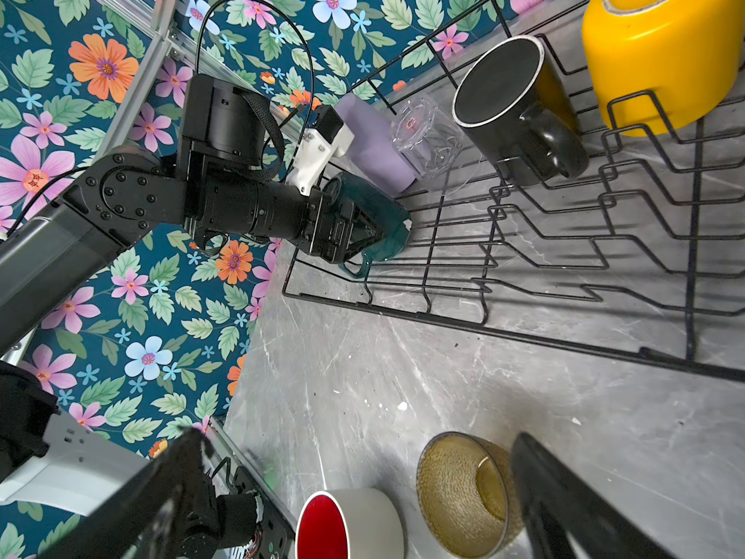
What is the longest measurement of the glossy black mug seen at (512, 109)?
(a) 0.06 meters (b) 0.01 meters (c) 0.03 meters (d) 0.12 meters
(d)
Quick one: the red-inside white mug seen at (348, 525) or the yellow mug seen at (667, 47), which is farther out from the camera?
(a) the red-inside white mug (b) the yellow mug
(a)
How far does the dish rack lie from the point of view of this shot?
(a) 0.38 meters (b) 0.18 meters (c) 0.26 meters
(c)
